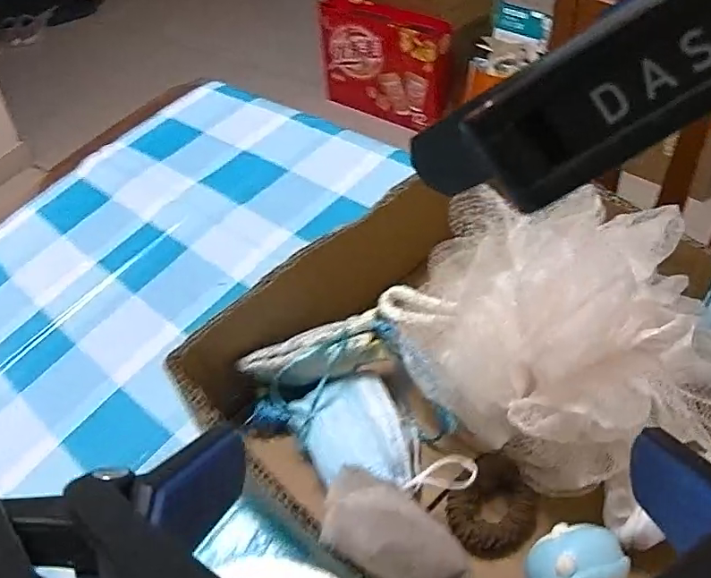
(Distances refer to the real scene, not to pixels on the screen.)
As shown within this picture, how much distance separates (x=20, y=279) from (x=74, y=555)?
476 mm

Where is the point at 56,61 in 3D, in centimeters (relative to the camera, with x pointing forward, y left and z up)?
(260.2, 133.4, 97.5)

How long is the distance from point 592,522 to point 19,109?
103.17 inches

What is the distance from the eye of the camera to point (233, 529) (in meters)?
0.34

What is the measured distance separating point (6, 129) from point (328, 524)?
84.20 inches

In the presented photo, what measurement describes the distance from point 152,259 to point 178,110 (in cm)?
21.7

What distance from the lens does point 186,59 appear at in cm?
240.2

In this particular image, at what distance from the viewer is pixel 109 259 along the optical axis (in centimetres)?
49.8

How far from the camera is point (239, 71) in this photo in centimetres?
228.4

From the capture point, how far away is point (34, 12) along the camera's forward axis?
119.99 inches

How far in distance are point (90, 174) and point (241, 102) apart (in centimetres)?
16.4

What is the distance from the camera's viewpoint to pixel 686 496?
109 millimetres

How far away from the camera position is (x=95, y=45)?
264.5cm

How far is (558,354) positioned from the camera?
257mm

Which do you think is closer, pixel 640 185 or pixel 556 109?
pixel 556 109

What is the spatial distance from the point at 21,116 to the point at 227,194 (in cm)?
219.9

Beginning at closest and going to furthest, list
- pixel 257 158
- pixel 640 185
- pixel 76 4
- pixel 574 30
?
pixel 257 158
pixel 574 30
pixel 640 185
pixel 76 4

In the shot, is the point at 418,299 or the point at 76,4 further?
the point at 76,4

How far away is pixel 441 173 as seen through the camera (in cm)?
16.9

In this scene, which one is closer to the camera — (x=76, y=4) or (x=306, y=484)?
(x=306, y=484)

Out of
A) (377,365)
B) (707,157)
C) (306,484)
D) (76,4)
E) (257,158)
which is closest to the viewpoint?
(306,484)

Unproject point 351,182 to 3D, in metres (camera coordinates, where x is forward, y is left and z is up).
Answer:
(0.529, 0.004, 0.085)

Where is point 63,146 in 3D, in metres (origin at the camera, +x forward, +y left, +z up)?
(2.087, 1.003, 0.474)
